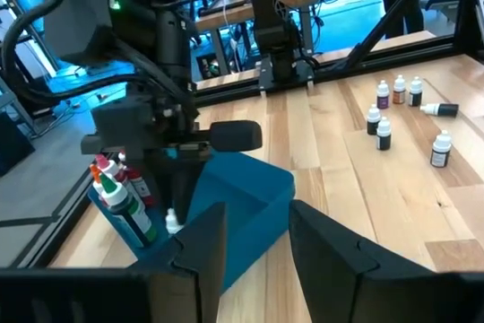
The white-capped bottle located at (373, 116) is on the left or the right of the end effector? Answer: right
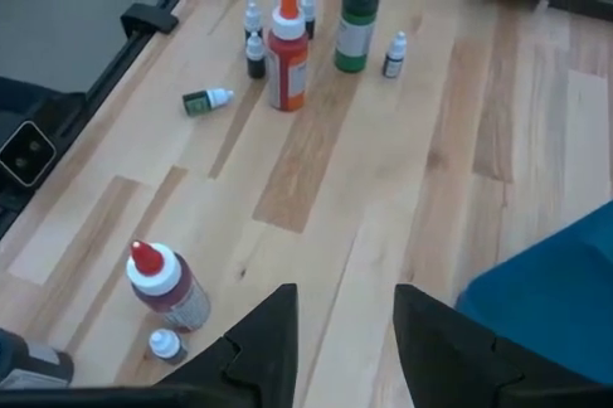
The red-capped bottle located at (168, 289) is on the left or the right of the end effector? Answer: left
